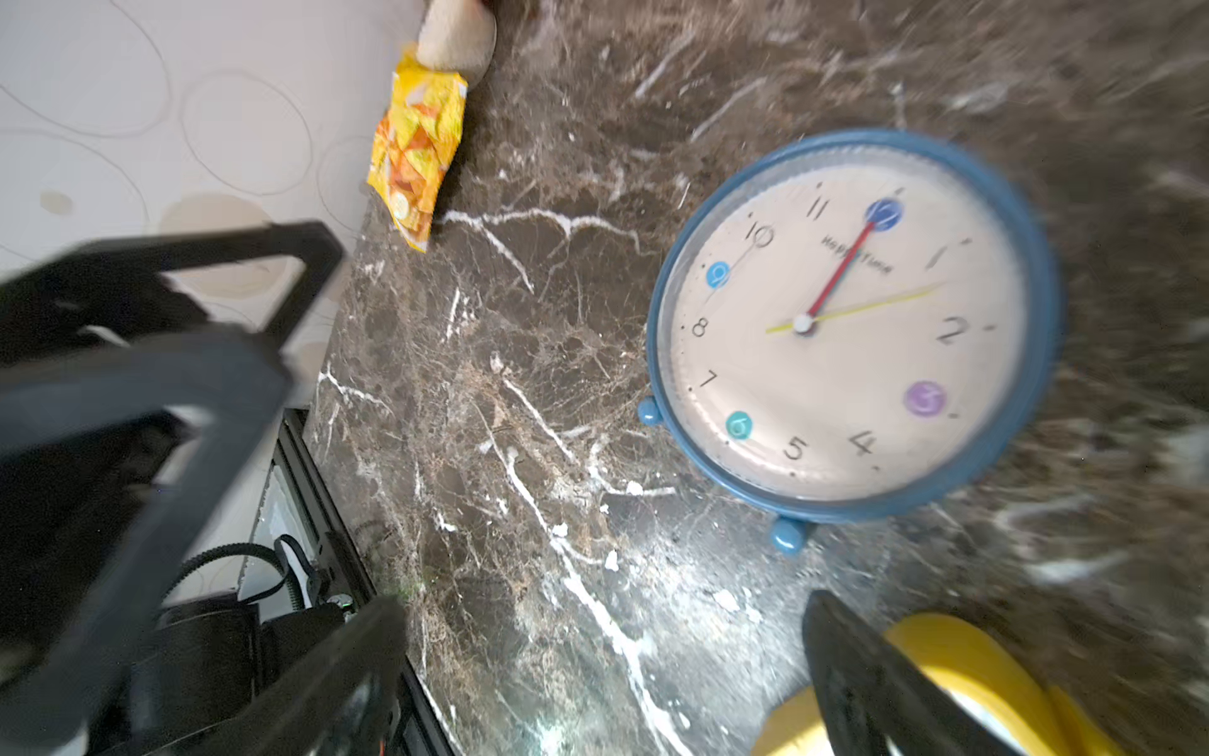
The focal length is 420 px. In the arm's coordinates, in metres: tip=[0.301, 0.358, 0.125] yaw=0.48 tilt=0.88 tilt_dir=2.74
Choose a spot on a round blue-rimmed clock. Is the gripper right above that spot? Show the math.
Round blue-rimmed clock: pixel (854, 326)
Spot straight below the gripper: (762, 540)
Gap right in the image ≈ 0.044 m
Gap up in the image ≈ 0.073 m
Image right, in the arm's axes = (cos(yaw), sin(yaw)) = (cos(0.48), sin(0.48)) = (0.887, 0.462)
Image up, in the arm's axes = (-sin(yaw), cos(yaw)) = (-0.462, 0.887)
Move = gap right × image right + gap up × image up = 0.044 × (0.887, 0.462) + 0.073 × (-0.462, 0.887) = (0.005, 0.085) m
New position = tip + move = (0.301, 0.358) + (0.005, 0.085) = (0.306, 0.443) m
Length of the move = √(0.005² + 0.085²) = 0.085 m
Lined up (within 0.02 m)? 0.085 ≥ 0.02, so no
